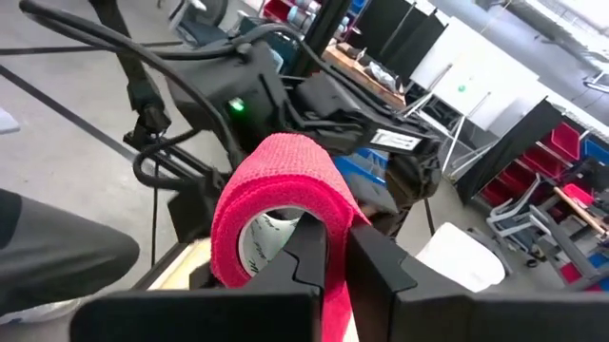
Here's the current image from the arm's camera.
For this image, is the camera closer to point (x=209, y=13) or not, when compared with point (x=591, y=69)? Answer: Yes
What's the distance to point (x=323, y=174) from the camera position? Answer: 0.10 meters
In the actual world, point (x=591, y=69) is how far from point (x=577, y=137)? Answer: 1.10 meters
Identify the one closer to the camera: point (x=550, y=40) or point (x=566, y=228). Answer: Point (x=566, y=228)
Is point (x=466, y=263) further back in the scene than point (x=577, y=137)? Answer: No
